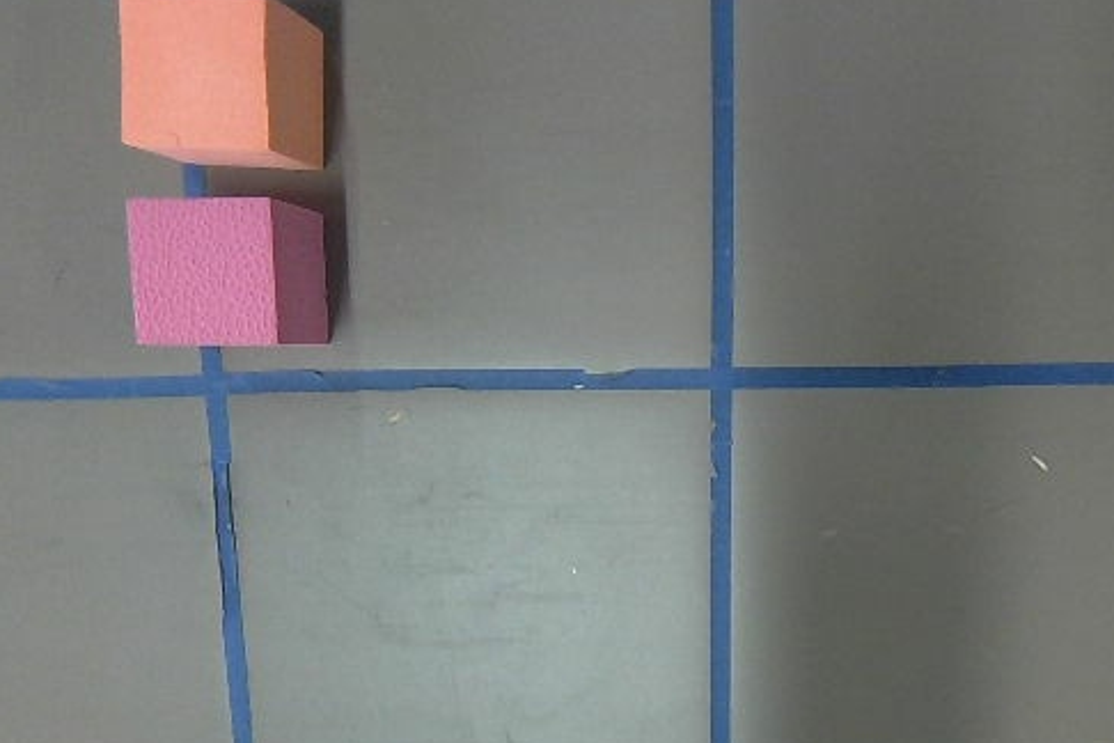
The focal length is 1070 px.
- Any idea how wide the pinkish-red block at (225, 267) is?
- 3.1 inches.
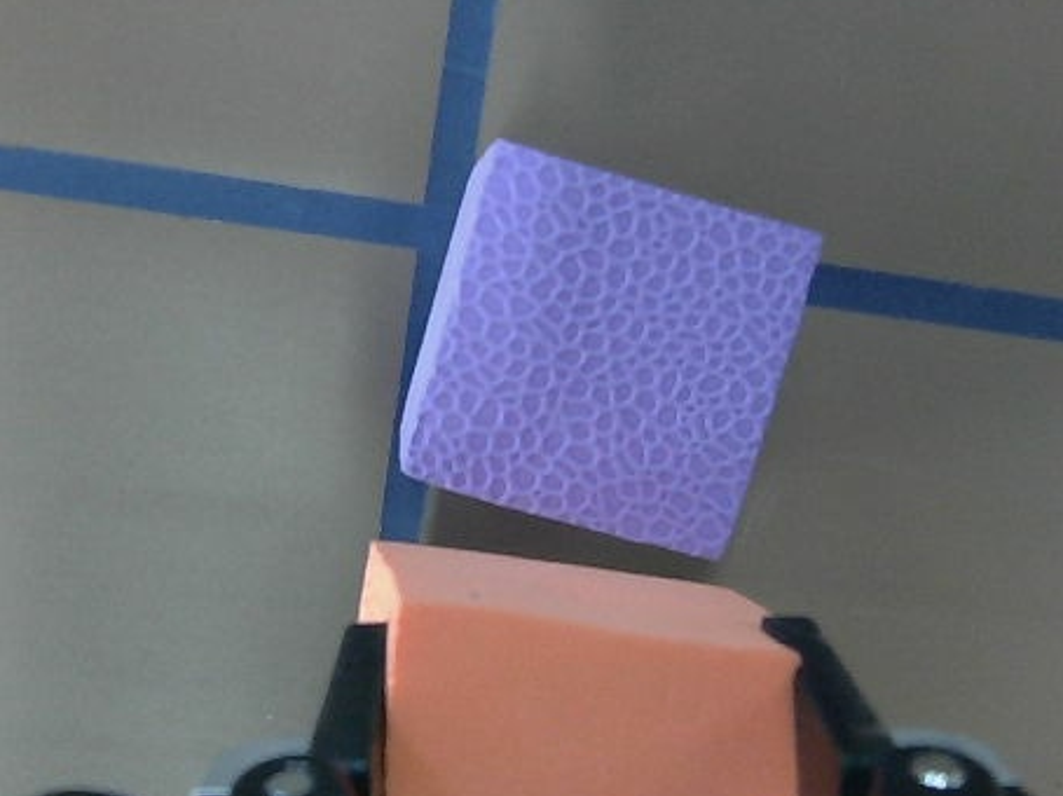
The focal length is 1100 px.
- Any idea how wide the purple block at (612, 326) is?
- 2.4 inches.
